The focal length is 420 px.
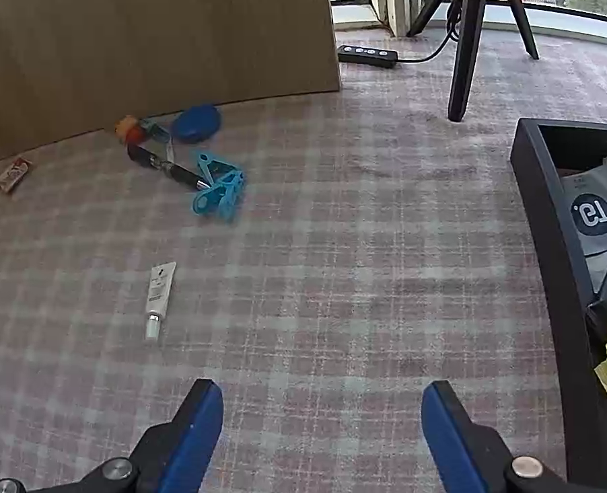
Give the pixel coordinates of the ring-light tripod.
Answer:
[473, 6]

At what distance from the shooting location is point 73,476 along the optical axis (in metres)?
0.241

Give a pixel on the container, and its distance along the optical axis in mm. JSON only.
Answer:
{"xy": [555, 247], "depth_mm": 236}

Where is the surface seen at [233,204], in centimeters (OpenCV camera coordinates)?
(-5.8, -3.5, 33.9)

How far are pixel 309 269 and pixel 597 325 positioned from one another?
0.641 feet

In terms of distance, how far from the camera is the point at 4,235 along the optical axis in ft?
1.327

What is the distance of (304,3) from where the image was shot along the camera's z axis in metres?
0.338

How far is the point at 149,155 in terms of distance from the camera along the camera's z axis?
39.4 centimetres

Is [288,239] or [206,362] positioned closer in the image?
[206,362]

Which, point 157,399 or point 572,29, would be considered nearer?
point 157,399

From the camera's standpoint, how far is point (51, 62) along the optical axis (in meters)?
0.390

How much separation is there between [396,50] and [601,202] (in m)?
0.286

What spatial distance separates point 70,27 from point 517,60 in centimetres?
50.0

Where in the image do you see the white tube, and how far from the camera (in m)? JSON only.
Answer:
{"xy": [158, 300], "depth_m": 0.304}

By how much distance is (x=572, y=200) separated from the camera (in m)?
0.267

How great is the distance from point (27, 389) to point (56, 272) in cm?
11.6

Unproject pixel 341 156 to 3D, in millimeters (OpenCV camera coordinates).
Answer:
(32, -78, 352)

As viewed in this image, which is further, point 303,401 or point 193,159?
point 193,159

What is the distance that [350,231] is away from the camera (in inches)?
12.19

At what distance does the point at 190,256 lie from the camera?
32.5cm
